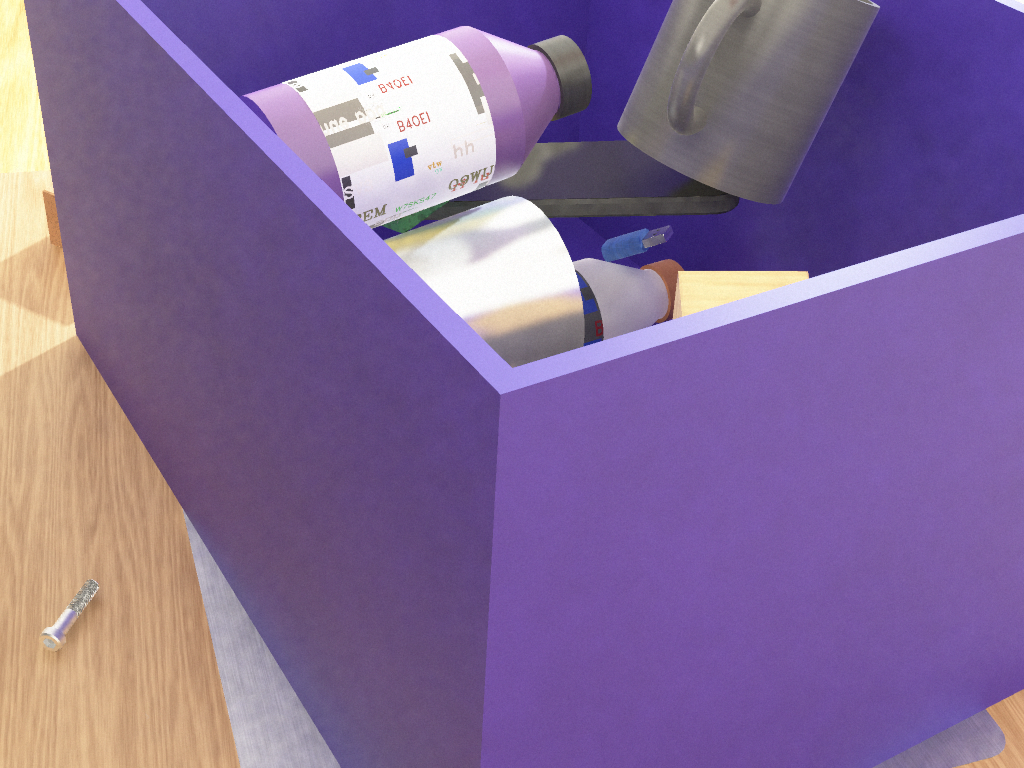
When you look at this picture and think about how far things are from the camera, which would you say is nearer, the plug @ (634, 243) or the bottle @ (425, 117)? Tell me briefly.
Closer: the bottle
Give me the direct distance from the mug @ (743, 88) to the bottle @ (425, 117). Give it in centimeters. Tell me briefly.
It comes to 12.3cm.
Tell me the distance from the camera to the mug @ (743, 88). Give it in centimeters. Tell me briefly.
It's 52.2cm away.
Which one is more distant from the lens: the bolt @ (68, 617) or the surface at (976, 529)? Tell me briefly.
Probably the bolt @ (68, 617).
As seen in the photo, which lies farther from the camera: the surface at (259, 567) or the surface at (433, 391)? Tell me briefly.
The surface at (259, 567) sits farther back.
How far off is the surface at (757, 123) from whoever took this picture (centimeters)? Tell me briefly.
Maybe 52.7cm.
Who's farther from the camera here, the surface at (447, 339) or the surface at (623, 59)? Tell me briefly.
The surface at (623, 59) is farther.
